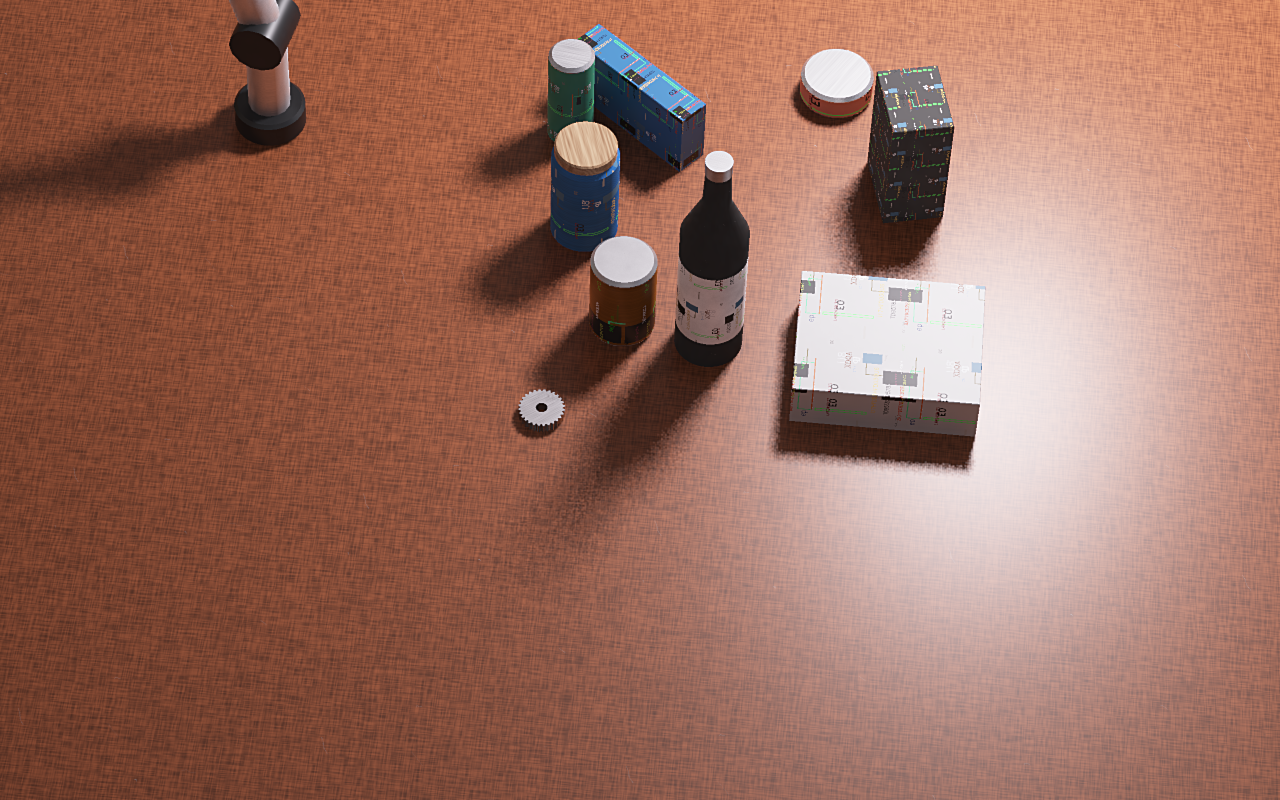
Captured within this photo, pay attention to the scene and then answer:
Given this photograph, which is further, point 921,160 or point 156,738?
point 921,160

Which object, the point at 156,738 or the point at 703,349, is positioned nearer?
the point at 156,738

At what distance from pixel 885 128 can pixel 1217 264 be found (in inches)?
16.27

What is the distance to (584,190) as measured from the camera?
4.599 m

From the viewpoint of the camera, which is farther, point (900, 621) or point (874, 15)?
point (874, 15)

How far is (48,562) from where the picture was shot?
440.2 centimetres

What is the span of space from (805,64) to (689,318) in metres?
0.445

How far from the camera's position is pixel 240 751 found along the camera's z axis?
13.979 feet

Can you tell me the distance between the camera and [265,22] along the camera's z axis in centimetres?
464.2

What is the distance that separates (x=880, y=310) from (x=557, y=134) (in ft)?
1.512

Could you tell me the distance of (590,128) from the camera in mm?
4610

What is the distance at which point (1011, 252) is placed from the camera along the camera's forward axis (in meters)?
4.706

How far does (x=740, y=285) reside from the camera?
14.773ft

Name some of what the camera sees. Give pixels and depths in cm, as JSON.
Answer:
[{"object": "jar", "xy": [584, 186], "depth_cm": 459.4}]

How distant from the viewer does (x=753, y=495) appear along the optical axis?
4.482m

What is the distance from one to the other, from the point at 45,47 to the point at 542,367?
0.754 m

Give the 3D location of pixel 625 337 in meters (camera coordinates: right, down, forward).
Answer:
(-0.016, -0.069, 4.589)

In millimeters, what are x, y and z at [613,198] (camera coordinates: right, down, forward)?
(-30, -226, 4636)
